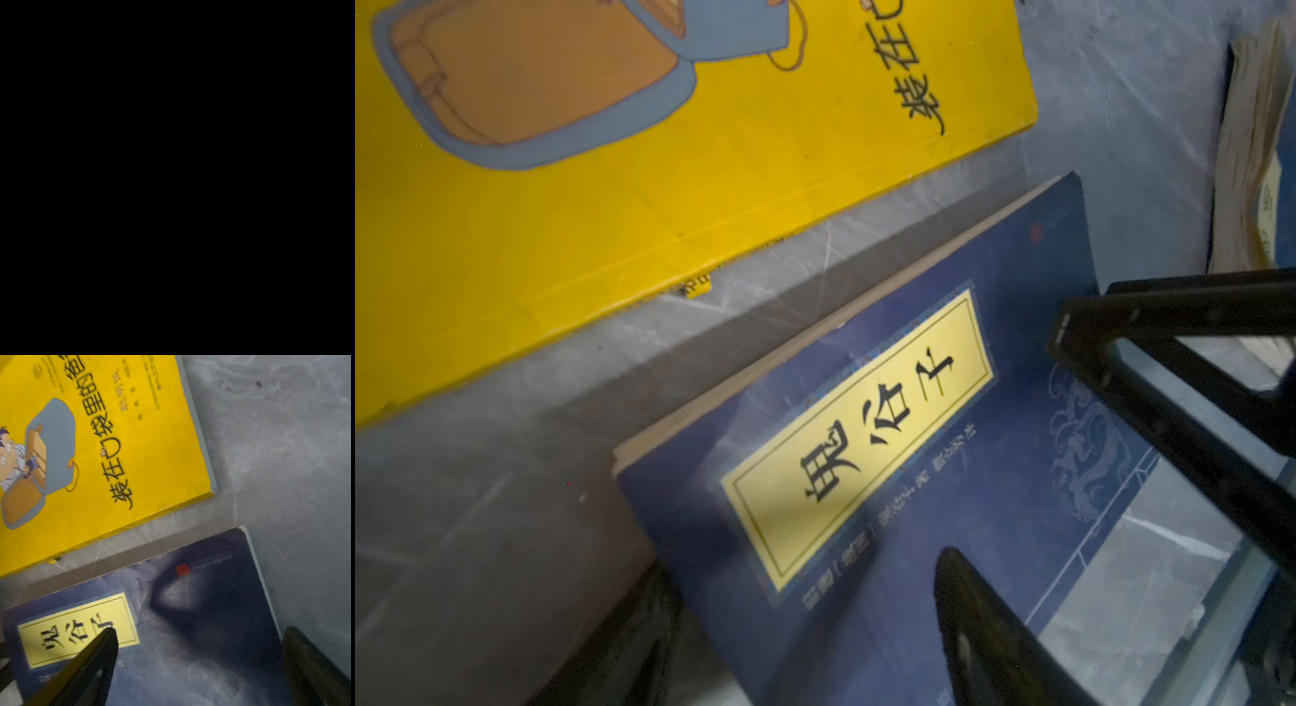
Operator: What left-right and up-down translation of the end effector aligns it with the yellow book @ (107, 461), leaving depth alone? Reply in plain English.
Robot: 5.7 cm to the left and 6.5 cm up to line up with the yellow book @ (107, 461).
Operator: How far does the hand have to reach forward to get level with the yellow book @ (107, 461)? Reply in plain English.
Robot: Roughly 7.0 cm.
